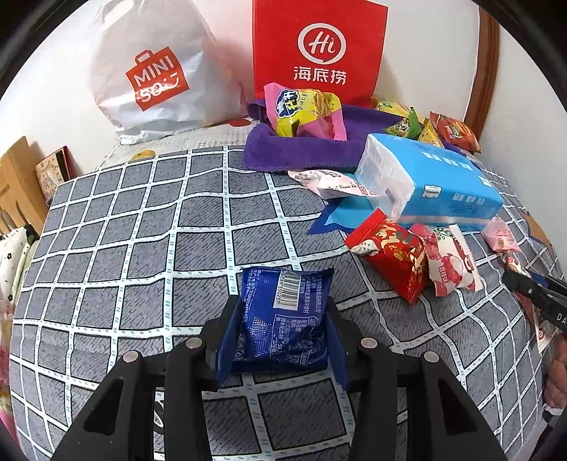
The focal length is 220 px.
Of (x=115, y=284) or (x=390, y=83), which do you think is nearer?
(x=115, y=284)

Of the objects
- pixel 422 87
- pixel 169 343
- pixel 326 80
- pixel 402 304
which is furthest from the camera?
pixel 422 87

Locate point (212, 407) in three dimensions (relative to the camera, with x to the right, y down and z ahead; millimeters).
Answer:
(-32, 78, 80)

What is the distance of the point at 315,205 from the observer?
0.181 meters

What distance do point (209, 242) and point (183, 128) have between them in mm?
276

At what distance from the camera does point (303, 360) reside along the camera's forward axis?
92 mm

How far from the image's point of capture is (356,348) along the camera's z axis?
0.070m

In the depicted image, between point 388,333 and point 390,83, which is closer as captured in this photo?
point 388,333

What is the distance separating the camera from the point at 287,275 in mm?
111

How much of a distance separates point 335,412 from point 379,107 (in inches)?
19.14

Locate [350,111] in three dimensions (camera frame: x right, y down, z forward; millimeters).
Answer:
(131, -250, 334)

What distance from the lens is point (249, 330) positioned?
0.097 meters

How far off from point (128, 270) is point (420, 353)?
0.204m

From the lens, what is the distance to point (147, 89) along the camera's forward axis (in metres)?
0.226

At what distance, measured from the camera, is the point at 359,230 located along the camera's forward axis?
0.145m

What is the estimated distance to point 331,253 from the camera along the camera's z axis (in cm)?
15.0

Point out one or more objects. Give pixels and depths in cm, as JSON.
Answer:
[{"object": "red packet", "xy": [393, 255], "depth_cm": 12.5}, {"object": "grid-pattern bed cover", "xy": [142, 231], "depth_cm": 15.8}, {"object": "dark blue snack packet", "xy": [284, 316], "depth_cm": 9.9}, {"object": "white lychee packet", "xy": [450, 262], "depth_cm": 12.1}, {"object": "pink-yellow snack bag", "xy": [305, 110], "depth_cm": 19.3}, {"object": "purple towel", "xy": [305, 153], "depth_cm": 19.2}]

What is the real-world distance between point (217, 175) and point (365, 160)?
147 mm
